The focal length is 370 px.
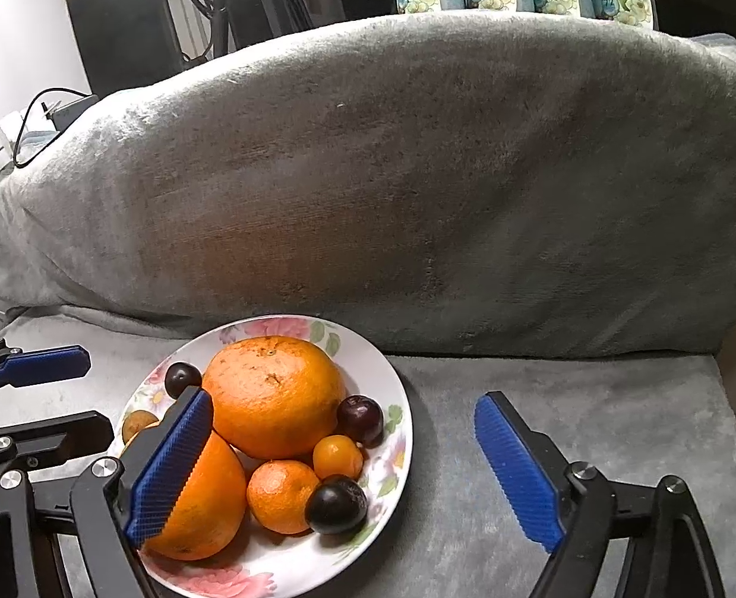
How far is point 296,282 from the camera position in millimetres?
211

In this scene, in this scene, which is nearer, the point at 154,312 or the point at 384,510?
the point at 384,510

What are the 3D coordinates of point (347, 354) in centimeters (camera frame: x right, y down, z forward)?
(-1.1, 3.2, 20.8)

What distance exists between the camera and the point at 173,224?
0.193 meters

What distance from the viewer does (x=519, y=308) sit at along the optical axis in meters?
0.190

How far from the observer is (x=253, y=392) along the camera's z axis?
0.153 metres

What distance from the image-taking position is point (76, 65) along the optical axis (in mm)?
406

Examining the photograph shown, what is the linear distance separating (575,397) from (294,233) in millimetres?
183

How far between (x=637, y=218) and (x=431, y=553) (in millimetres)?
184

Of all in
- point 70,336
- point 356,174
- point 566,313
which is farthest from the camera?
point 70,336

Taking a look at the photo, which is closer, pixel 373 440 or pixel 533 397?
pixel 373 440

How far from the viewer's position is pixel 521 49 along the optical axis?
0.112 m

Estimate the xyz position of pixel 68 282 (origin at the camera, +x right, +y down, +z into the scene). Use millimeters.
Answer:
(-317, -17, 293)

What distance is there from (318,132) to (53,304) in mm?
437

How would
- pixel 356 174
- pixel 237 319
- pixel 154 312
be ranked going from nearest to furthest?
1. pixel 356 174
2. pixel 237 319
3. pixel 154 312

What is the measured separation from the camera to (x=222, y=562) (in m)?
0.128

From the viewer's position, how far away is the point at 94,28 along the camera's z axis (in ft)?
1.497

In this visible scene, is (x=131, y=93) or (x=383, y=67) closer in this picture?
(x=383, y=67)

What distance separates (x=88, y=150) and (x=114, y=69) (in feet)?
2.289

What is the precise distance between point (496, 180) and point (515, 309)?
0.075m

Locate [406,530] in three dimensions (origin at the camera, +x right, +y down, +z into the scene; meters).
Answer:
(0.020, 0.110, 0.149)

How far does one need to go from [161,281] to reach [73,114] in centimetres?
27.4

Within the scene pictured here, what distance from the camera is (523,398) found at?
191 mm
